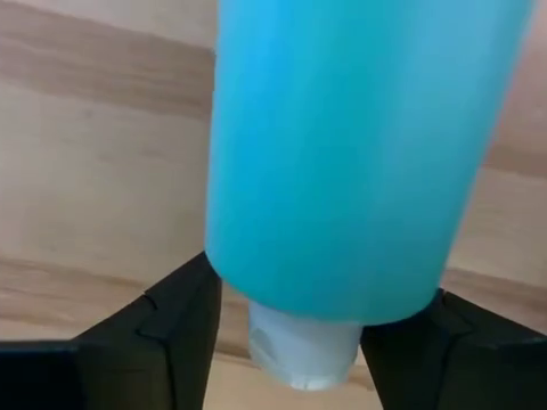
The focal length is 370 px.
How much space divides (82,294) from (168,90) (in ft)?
0.24

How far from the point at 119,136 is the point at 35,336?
0.266 feet

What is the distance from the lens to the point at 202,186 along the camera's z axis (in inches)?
4.05

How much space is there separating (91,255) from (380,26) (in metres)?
0.10

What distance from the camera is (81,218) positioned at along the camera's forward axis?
0.11 meters

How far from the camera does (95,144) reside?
0.10 m

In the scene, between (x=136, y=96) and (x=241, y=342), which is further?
(x=241, y=342)

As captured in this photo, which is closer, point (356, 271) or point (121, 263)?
point (356, 271)

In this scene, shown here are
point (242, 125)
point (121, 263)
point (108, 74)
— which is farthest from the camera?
point (121, 263)

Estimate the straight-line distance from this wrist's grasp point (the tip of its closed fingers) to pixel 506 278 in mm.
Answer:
65

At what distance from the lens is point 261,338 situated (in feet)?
0.27

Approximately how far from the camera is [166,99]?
9.4 centimetres

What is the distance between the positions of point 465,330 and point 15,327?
136 millimetres

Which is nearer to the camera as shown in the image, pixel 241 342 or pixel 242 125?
pixel 242 125

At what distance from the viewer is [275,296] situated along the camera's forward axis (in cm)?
6.7

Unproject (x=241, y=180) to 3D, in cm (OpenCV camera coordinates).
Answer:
(-0.6, -0.4, 6.3)

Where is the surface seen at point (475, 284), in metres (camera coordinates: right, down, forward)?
(0.061, 0.024, 0.115)

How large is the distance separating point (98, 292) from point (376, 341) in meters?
0.09

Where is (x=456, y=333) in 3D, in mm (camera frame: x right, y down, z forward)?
(30, 21, 63)

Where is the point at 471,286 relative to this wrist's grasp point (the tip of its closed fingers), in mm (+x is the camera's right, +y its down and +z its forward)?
(55, 7, 6)

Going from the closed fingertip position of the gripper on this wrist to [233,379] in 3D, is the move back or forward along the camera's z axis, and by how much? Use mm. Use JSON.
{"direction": "forward", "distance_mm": 22}

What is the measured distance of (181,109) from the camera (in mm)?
94

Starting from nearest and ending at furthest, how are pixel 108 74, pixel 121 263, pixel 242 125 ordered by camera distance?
pixel 242 125 < pixel 108 74 < pixel 121 263

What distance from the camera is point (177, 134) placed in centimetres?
9.7

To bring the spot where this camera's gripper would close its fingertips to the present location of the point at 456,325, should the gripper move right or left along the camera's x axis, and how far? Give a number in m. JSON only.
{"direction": "right", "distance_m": 0.026}

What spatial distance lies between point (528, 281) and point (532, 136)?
1.78 inches

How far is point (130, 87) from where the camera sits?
0.09 metres
